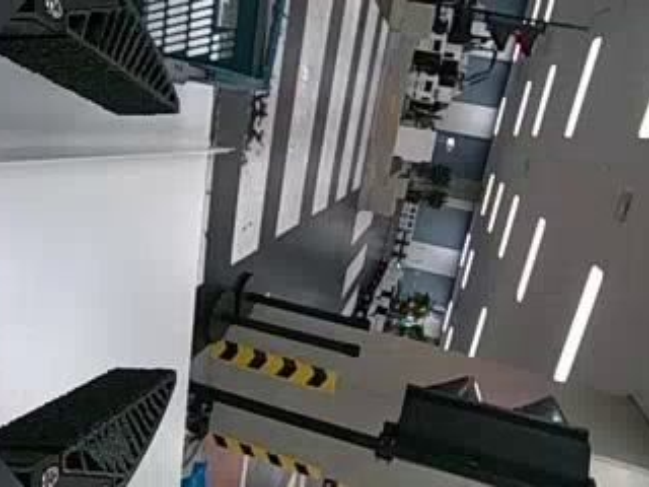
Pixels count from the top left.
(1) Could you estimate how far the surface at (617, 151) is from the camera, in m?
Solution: 4.040
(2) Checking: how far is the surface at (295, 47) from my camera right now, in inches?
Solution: 113.9
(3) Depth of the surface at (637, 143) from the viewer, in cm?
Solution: 366.7
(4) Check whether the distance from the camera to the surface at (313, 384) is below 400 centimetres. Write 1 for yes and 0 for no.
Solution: 1
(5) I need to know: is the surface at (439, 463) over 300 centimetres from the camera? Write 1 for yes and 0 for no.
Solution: 0
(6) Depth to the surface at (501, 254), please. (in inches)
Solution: 330.3
